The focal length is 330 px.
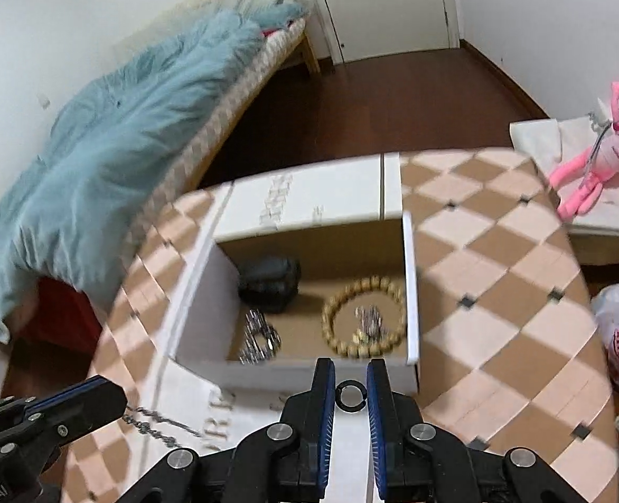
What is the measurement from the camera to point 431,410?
20.2 cm

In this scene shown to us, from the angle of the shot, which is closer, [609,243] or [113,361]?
[113,361]

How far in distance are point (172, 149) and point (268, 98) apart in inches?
62.81

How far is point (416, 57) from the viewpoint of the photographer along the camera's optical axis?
6.118 feet

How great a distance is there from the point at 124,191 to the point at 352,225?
45.4cm

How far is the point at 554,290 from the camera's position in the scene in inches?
8.67

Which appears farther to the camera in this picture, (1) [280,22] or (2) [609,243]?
(1) [280,22]

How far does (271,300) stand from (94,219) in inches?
14.19

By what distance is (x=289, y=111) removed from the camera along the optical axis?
173.2 centimetres

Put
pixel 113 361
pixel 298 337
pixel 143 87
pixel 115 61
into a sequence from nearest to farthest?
pixel 298 337
pixel 113 361
pixel 143 87
pixel 115 61

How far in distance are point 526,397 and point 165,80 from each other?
3.460ft

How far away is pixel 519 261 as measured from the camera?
0.252 meters

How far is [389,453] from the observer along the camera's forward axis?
67 mm

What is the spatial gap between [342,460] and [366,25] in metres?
2.416

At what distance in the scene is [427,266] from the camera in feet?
0.929

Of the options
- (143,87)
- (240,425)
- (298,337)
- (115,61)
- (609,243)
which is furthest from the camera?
(115,61)

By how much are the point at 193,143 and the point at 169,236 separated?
13.62 inches

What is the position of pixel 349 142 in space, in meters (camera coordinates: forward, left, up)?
(1.306, -0.159, 0.456)

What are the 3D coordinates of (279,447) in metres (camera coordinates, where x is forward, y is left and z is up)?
(0.069, 0.009, -0.047)

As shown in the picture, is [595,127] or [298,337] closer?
[298,337]

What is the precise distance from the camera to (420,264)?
287mm

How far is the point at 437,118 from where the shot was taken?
4.133ft

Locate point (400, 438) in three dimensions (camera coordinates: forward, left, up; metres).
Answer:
(0.070, -0.022, -0.047)
